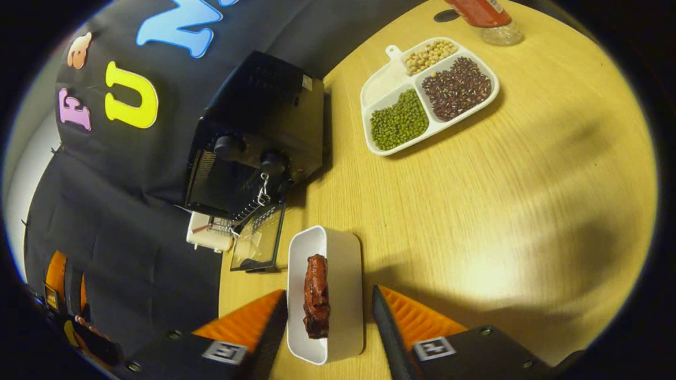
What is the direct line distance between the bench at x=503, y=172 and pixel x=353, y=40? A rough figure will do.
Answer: Best guess: 43 cm.
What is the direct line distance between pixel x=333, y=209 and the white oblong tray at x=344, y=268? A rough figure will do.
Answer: Best guess: 10 cm.
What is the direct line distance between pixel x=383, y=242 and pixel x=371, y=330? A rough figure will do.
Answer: Best guess: 9 cm.
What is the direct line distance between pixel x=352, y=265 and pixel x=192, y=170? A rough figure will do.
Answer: Best guess: 29 cm.
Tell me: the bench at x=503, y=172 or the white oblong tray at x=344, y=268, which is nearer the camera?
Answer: It's the bench.
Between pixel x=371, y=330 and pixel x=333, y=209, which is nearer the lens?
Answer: Should be pixel x=371, y=330.
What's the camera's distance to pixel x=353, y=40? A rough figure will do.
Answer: Depth: 36 cm.
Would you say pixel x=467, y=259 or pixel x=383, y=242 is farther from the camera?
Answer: Pixel x=383, y=242, it's more distant.
